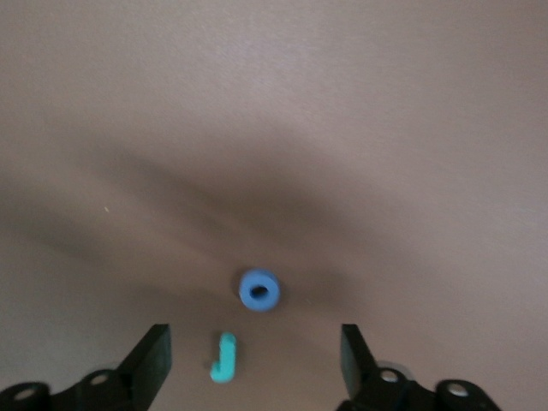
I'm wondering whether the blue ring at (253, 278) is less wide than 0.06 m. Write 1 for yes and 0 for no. 1
